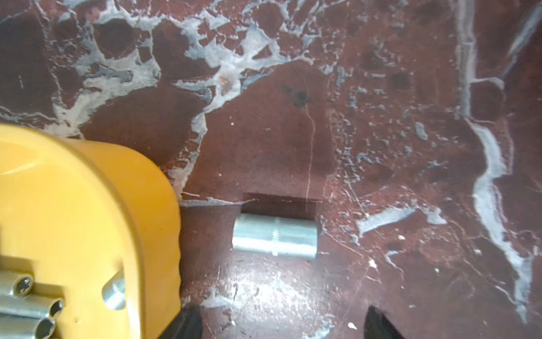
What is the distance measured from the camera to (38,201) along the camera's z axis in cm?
17.1

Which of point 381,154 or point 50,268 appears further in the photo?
point 50,268

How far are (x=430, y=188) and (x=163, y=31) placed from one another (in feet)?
0.56

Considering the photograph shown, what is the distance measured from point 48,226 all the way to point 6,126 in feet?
0.34

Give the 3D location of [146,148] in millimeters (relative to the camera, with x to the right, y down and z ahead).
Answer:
(-75, -12, 162)

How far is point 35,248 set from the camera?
177 millimetres

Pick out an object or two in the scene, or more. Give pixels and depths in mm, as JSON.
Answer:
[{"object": "shallow yellow plastic tray", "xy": [50, 190], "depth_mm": 169}]

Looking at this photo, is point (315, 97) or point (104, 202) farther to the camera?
point (315, 97)

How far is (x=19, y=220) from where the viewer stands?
0.574ft

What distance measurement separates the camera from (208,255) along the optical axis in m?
0.17

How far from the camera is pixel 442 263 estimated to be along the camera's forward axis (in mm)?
153

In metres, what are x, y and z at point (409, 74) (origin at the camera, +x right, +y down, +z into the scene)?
(0.075, -0.048, 0.140)

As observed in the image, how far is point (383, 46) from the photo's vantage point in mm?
140

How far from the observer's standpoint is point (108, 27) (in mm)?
154

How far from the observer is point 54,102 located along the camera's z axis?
0.16 m

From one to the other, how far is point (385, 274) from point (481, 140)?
88 mm

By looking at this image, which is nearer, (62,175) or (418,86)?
(418,86)

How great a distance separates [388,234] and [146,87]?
0.533ft
